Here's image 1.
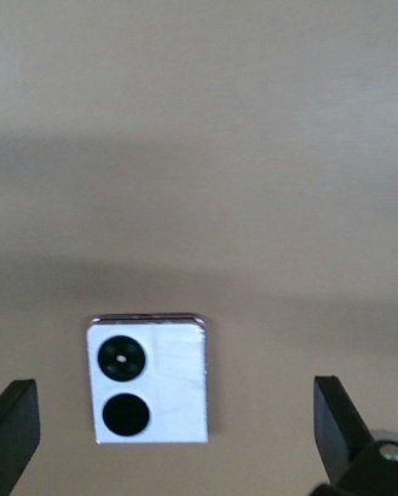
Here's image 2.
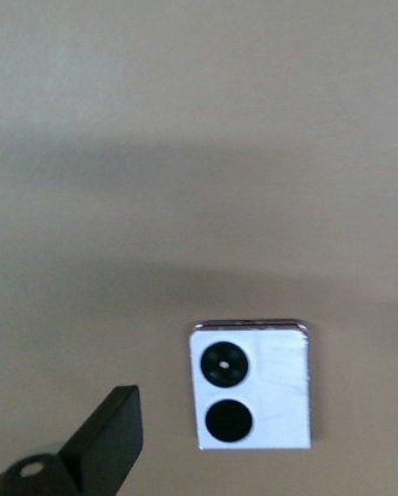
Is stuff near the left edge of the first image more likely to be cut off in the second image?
no
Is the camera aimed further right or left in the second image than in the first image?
left
